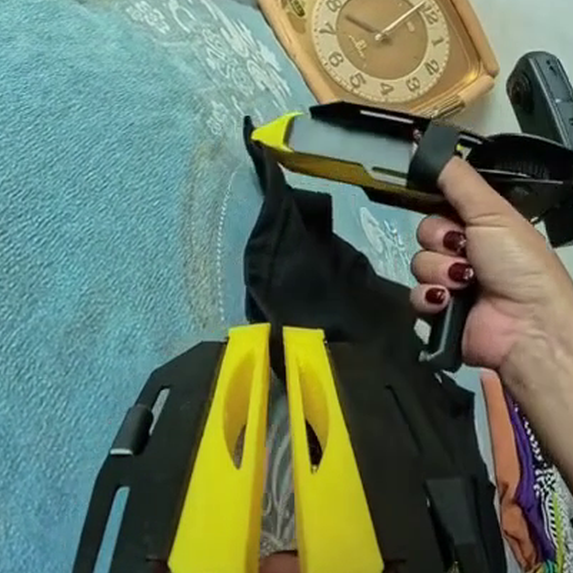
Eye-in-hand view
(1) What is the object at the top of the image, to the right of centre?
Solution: It is an analogue clock with a gold-coloured face and frame.
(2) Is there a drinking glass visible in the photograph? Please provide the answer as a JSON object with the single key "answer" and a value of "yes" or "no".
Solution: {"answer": "no"}
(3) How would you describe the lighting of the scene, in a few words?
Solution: Adequate, fairly even indoor lighting.
(4) Could you estimate how far the gold clock at pixel [379, 26] is from the camera? Give it in cm. Just the number.
Solution: 69.2
